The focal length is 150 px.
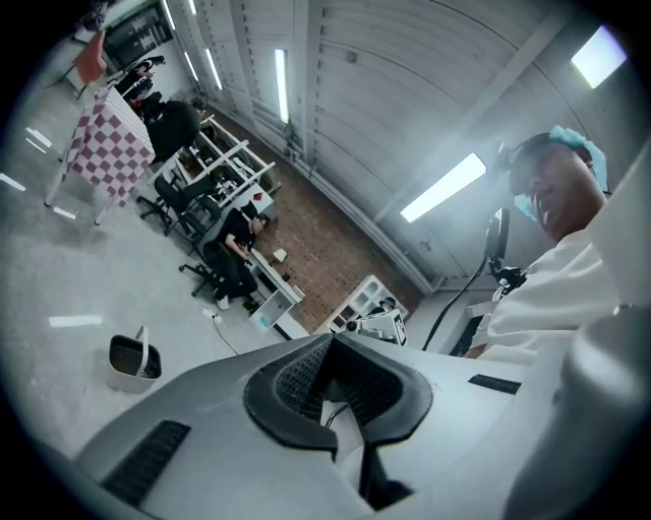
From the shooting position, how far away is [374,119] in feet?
3.893

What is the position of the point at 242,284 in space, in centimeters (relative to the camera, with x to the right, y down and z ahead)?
(-88.8, 28.6, 148.1)

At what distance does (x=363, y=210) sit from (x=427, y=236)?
1077mm

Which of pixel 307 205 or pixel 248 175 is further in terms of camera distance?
pixel 307 205

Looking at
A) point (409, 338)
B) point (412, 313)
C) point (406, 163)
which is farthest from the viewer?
point (412, 313)

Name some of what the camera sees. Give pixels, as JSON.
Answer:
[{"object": "bin", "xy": [133, 363]}]

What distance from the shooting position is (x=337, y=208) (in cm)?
248.8

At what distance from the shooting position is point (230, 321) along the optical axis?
134.3 cm

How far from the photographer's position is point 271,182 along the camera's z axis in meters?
2.272

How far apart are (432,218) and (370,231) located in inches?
35.07

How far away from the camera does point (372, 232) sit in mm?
2225

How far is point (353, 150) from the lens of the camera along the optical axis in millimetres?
1707

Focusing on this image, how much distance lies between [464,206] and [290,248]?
7.441ft

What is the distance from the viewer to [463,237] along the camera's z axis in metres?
1.397

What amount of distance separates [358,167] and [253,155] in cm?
157.2

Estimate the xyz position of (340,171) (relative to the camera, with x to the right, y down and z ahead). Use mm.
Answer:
(203, -1338, 2167)

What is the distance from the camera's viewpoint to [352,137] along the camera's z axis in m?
1.552

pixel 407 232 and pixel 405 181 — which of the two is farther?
pixel 407 232
